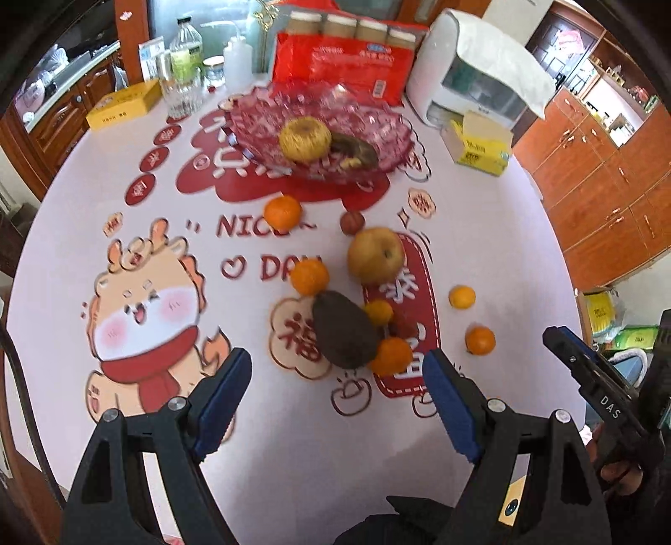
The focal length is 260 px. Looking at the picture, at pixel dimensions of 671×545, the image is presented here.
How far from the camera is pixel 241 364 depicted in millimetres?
102

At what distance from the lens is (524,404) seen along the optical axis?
0.28 meters

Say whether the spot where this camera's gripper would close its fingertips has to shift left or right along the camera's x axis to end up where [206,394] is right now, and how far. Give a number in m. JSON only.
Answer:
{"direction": "left", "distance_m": 0.045}

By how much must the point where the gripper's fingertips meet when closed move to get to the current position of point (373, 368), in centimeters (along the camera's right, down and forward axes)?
(4.0, 4.9, 11.6)

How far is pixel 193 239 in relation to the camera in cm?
27.9

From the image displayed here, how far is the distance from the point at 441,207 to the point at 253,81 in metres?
0.50

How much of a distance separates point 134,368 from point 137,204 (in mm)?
226

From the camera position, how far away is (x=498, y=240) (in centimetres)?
38.4

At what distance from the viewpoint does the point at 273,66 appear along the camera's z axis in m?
0.34

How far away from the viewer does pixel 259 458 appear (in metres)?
0.21

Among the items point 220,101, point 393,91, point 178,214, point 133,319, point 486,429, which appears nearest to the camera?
point 486,429

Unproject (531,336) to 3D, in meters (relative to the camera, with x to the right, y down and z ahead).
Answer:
(0.326, 0.086, 0.329)

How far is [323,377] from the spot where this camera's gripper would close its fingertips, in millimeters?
139

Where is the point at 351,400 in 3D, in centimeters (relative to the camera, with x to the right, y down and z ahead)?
(1.8, 12.1, 25.1)

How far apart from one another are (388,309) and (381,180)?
21.4 cm

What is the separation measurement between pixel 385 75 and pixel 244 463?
0.66 m

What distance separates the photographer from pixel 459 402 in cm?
7.5

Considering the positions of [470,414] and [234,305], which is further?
[234,305]

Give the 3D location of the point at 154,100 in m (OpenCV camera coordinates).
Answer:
(-0.399, -0.410, 0.355)

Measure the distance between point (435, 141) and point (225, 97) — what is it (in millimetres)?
449

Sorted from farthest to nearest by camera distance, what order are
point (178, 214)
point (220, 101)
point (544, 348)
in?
1. point (220, 101)
2. point (544, 348)
3. point (178, 214)

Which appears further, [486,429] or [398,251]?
[398,251]

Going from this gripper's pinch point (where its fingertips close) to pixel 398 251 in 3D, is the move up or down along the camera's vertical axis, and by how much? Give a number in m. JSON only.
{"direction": "up", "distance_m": 0.070}

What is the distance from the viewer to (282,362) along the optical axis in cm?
25.2

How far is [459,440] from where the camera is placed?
0.07 metres

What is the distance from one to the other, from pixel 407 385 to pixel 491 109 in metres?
0.57

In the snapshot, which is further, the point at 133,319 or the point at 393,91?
the point at 393,91
